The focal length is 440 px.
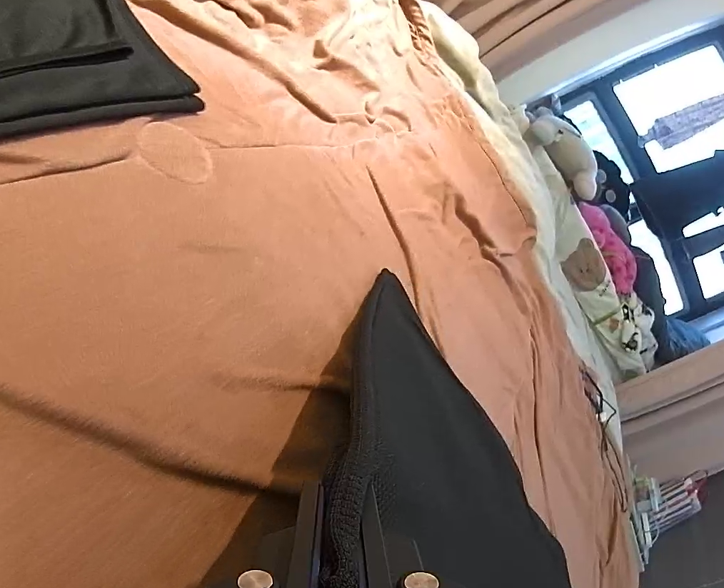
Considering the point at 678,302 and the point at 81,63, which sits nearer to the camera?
the point at 81,63

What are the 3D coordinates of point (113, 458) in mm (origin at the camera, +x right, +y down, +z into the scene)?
(-89, 56, 132)

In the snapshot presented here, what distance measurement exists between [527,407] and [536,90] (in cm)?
136.5

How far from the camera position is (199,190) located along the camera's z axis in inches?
9.83

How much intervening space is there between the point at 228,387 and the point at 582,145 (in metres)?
1.70

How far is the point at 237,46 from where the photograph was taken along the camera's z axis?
38.2cm

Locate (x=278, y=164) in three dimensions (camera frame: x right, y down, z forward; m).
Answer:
(-0.065, -0.106, 0.340)

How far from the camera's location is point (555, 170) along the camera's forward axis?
1.52 meters

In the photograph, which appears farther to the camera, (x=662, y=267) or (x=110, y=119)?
(x=662, y=267)

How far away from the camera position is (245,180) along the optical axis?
29.3 centimetres

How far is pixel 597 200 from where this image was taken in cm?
191.7

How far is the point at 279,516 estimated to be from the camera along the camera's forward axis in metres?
0.18

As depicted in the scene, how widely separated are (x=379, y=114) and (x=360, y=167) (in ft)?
0.44

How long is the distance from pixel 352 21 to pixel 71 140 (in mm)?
507

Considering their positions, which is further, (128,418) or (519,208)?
(519,208)

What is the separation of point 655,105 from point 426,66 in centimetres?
194.1

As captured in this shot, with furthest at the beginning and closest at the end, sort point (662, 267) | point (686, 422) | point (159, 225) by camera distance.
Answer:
1. point (662, 267)
2. point (686, 422)
3. point (159, 225)

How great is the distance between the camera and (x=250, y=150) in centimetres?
31.7

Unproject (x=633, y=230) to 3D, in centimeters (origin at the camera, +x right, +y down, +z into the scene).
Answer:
(150.1, -42.0, 211.2)

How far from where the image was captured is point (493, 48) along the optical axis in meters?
1.34

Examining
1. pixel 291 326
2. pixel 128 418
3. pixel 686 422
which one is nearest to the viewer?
pixel 128 418

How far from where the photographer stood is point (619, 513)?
28.50 inches

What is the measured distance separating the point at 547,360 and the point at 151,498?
2.273 feet
